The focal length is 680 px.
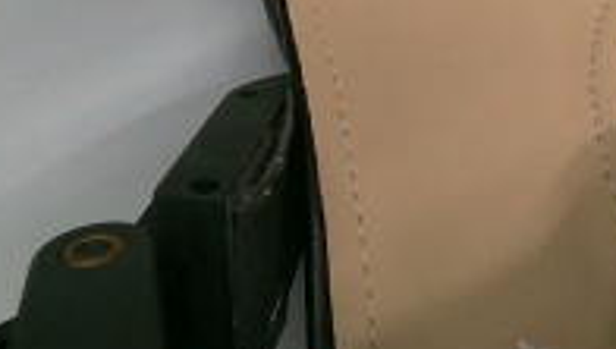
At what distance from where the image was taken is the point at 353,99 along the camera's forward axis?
0.291 feet

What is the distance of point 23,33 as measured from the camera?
123 mm

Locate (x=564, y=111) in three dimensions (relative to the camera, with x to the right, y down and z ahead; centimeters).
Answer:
(3.3, -0.8, 8.5)

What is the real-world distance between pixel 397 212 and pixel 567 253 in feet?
0.070

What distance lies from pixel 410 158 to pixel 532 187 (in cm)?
1.6

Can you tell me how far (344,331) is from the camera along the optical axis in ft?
0.267

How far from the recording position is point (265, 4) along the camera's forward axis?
0.122 m

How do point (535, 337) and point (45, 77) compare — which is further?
point (45, 77)

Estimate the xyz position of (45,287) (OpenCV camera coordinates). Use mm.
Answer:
(-23, 10, 66)

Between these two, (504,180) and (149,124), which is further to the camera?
(149,124)

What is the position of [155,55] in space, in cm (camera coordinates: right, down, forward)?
(-2.6, -2.1, 12.3)

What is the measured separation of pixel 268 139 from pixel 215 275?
0.72 inches

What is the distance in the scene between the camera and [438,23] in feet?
0.293

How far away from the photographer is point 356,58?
0.090 meters

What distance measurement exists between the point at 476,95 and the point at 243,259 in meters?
0.036

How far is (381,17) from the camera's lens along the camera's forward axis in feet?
0.297

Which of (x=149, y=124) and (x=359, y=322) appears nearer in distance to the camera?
(x=359, y=322)

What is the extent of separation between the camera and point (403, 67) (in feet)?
0.291

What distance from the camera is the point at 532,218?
0.270ft

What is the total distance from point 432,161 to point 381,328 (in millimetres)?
21
